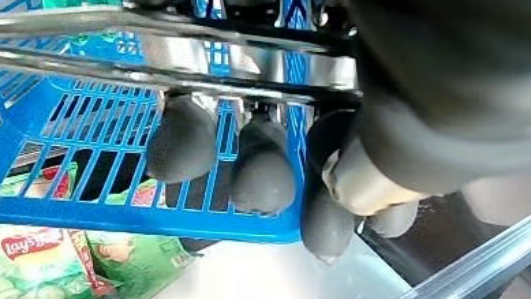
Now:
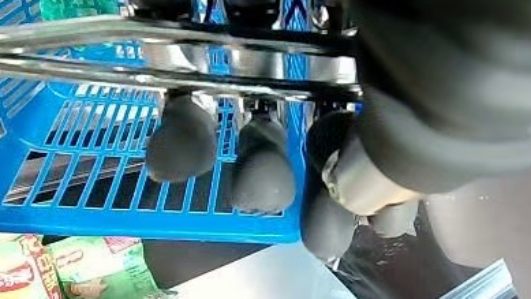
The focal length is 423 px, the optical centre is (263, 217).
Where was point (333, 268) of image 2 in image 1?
[358, 231]
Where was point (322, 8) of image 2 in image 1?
on the gripper
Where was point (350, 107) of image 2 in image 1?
moved
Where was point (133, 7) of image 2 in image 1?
on the gripper
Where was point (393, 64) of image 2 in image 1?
on the gripper
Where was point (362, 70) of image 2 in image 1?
on the gripper
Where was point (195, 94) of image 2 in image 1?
on the gripper
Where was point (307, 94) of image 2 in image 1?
on the gripper
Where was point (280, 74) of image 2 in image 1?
on the gripper
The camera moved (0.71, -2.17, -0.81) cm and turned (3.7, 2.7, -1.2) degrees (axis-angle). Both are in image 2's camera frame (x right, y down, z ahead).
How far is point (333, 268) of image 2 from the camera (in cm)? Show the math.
Same point in image 1: (358, 231)
Lens distortion: small
With the camera's turn undone = (358, 231) rotated by (-3.7, -2.7, 1.2) degrees = (337, 260)
Parallax in y = 260 - 268 = -8 px, too small to triangulate
Estimated depth ≈ 99.8 cm
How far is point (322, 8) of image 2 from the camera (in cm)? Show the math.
Same point in image 1: it moves with the camera, so can't triangulate
Estimated depth ≈ 10.7 cm
